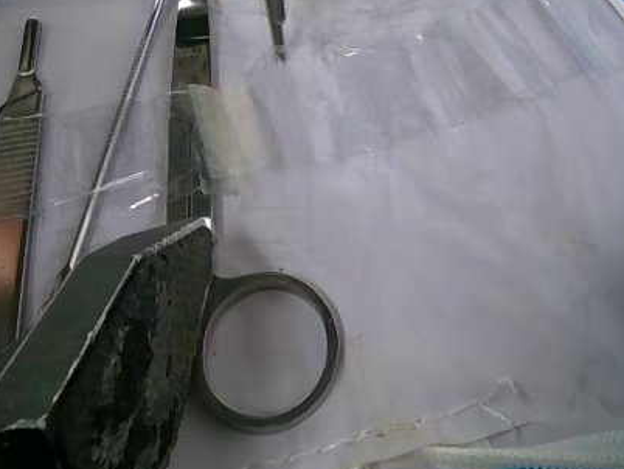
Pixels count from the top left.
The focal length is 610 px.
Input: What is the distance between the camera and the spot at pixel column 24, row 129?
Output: About 128 mm from the camera.
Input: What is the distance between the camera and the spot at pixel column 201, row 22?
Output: About 146 mm from the camera.
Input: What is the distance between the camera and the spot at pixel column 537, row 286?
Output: About 98 mm from the camera.
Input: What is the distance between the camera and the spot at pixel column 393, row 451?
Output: About 88 mm from the camera.
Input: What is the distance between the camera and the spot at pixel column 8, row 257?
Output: About 109 mm from the camera.
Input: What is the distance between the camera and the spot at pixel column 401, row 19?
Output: About 139 mm from the camera.
